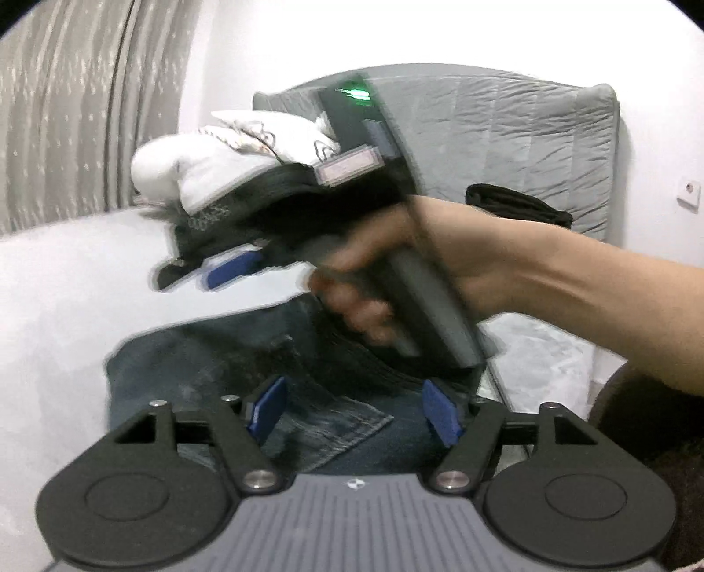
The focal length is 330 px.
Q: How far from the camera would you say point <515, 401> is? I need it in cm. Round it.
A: approx. 30 centimetres
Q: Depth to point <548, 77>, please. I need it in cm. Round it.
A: approx. 75 centimetres
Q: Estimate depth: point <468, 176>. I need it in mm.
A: approx. 957 millimetres
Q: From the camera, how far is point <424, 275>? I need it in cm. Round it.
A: approx. 17 centimetres
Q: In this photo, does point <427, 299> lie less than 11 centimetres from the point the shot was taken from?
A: nope
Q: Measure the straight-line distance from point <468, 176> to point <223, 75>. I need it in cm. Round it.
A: approx. 214 centimetres
